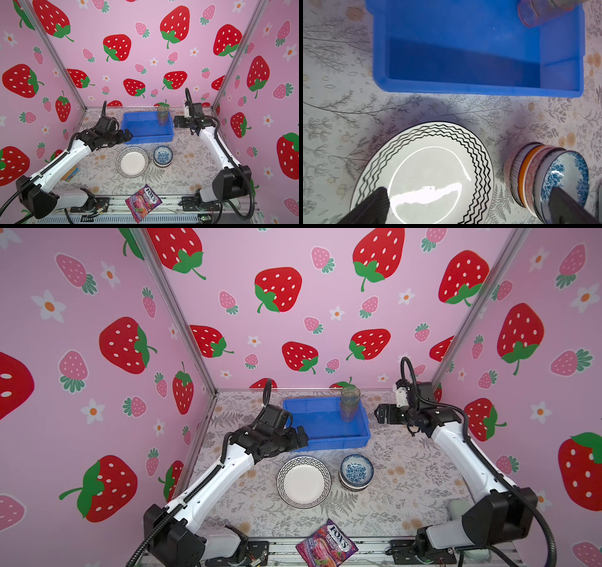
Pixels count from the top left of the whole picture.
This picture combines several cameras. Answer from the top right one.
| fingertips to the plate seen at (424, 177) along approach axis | 130 millimeters |
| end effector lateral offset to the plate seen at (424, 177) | 72 millimeters left |
